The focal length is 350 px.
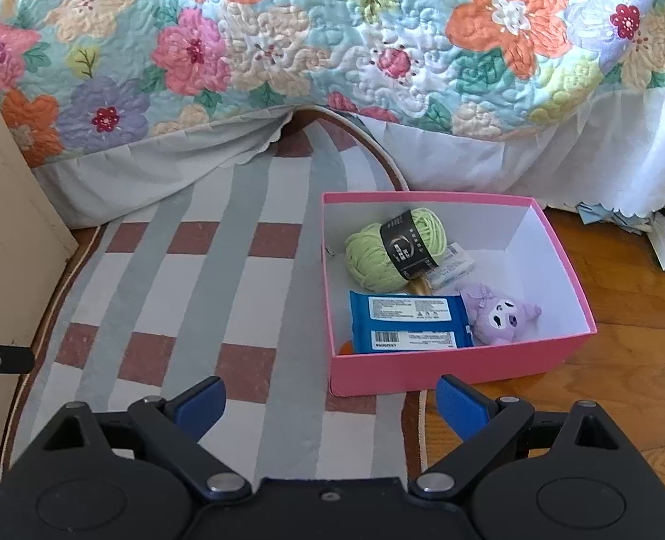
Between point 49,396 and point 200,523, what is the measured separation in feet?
1.65

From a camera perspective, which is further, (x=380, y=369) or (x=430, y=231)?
(x=430, y=231)

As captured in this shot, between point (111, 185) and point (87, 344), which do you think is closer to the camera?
point (87, 344)

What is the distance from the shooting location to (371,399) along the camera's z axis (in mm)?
366

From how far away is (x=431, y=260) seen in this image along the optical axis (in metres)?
0.39

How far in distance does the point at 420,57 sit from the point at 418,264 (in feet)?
0.81

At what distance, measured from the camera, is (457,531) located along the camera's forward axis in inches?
1.63

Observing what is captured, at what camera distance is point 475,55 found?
0.32 metres

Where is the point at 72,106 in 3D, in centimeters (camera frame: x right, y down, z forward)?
(-40.9, -27.1, 40.6)

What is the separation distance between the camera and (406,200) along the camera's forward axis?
41.5 cm

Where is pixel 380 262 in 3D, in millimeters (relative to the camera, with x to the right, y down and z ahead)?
(54, -9, 398)

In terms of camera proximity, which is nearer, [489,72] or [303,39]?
[489,72]

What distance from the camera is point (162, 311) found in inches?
17.30

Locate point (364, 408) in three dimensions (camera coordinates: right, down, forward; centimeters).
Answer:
(3.5, 14.8, 35.9)

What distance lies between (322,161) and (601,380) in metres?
0.55

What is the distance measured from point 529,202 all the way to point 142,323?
543 mm

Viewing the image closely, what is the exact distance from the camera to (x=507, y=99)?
34.3cm

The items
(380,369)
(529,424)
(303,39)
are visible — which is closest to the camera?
(529,424)

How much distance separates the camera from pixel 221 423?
0.35 meters

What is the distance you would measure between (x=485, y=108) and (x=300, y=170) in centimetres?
31.3

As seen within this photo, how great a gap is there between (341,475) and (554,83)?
19.47 inches

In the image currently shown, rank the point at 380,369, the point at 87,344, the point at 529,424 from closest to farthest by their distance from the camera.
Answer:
the point at 529,424 → the point at 380,369 → the point at 87,344

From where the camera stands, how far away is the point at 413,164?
47.1 centimetres
